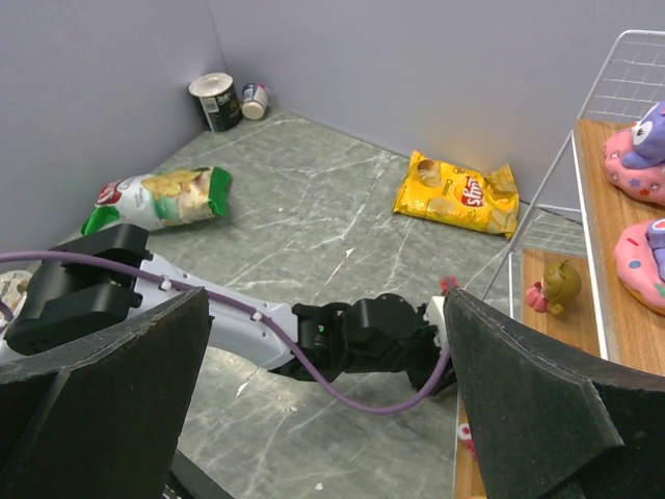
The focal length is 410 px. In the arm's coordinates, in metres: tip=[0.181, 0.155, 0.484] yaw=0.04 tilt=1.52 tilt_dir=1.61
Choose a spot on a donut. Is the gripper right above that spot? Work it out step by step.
Donut: at (640, 244)
Spot straight below the gripper: (355, 483)
Offset right in the picture ≈ 0.167 m
Offset up in the picture ≈ 0.060 m
Picture right, in the arm's axes = (cos(yaw), sin(yaw)) = (cos(0.04), sin(0.04)) = (0.999, 0.040)
Picture up, in the arm's axes = (-sin(yaw), cos(yaw)) = (-0.040, 0.999)
Move = offset right * picture right + offset up * picture up = 0.167 * (0.999, 0.040) + 0.060 * (-0.040, 0.999) = (0.164, 0.067) m
New position = tip + move = (0.181, 0.155) + (0.164, 0.067) = (0.345, 0.222) m
Distance to move = sqrt(0.164^2 + 0.067^2) = 0.177 m
Lined up (within 0.02 m)? 0.177 >= 0.02, so no
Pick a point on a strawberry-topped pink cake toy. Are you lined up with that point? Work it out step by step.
Strawberry-topped pink cake toy: at (634, 151)
Spot straight below the gripper: (355, 483)
Offset right in the picture ≈ 0.187 m
Offset up in the picture ≈ 0.127 m
Picture right, in the arm's axes = (cos(yaw), sin(yaw)) = (cos(0.04), sin(0.04)) = (0.999, 0.040)
Picture up, in the arm's axes = (-sin(yaw), cos(yaw)) = (-0.040, 0.999)
Move = offset right * picture right + offset up * picture up = 0.187 * (0.999, 0.040) + 0.127 * (-0.040, 0.999) = (0.182, 0.134) m
New position = tip + move = (0.181, 0.155) + (0.182, 0.134) = (0.363, 0.289) m
Distance to move = sqrt(0.182^2 + 0.134^2) = 0.226 m
Lined up (within 0.02 m)? 0.226 >= 0.02, so no
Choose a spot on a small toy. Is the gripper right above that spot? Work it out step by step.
Small toy: at (647, 132)
Spot straight below the gripper: (355, 483)
Offset right in the picture ≈ 0.185 m
Offset up in the picture ≈ 0.124 m
Picture right, in the arm's axes = (cos(yaw), sin(yaw)) = (cos(0.04), sin(0.04)) = (0.999, 0.040)
Picture up, in the arm's axes = (-sin(yaw), cos(yaw)) = (-0.040, 0.999)
Move = offset right * picture right + offset up * picture up = 0.185 * (0.999, 0.040) + 0.124 * (-0.040, 0.999) = (0.180, 0.131) m
New position = tip + move = (0.181, 0.155) + (0.180, 0.131) = (0.361, 0.286) m
Distance to move = sqrt(0.180^2 + 0.131^2) = 0.223 m
Lined up (within 0.02 m)? 0.223 >= 0.02, so no
